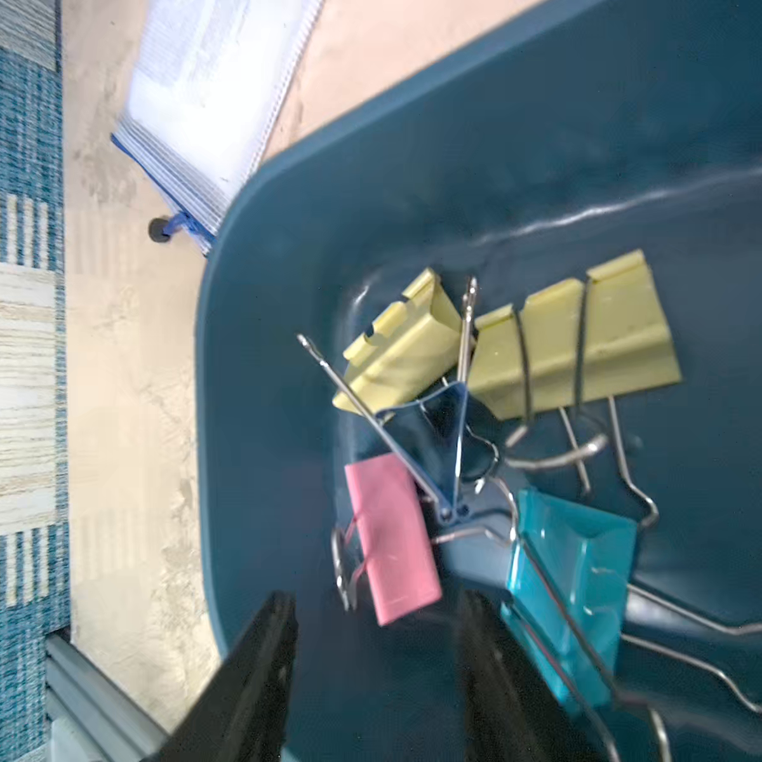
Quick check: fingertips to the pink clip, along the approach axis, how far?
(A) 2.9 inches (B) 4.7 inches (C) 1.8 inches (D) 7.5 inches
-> C
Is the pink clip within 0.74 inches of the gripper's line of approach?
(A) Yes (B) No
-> B
